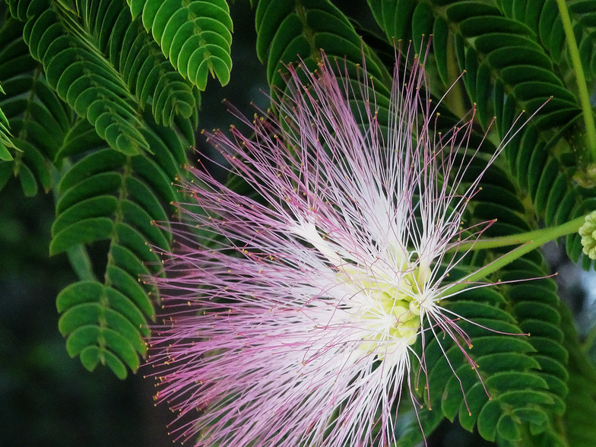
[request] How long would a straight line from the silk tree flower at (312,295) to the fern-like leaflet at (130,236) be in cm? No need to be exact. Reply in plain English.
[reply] It's about 2 cm.
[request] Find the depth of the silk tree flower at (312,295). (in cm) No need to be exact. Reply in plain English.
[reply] It's roughly 15 cm from the lens.
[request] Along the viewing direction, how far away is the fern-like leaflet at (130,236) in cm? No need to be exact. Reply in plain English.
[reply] The camera is 15 cm from the fern-like leaflet at (130,236).
